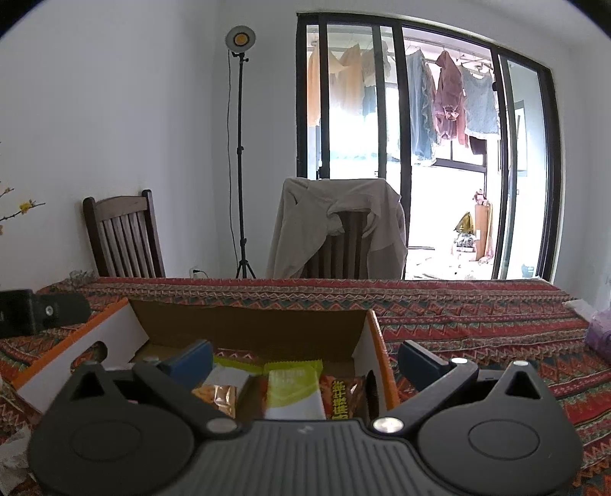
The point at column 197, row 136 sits 5 ft from the camera.
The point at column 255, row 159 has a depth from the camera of 6 ft.
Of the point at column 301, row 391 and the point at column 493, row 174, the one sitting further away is the point at column 493, row 174.
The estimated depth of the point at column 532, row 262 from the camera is 7 ft.
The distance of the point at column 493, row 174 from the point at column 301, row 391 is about 13 ft.
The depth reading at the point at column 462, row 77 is 6 ft.
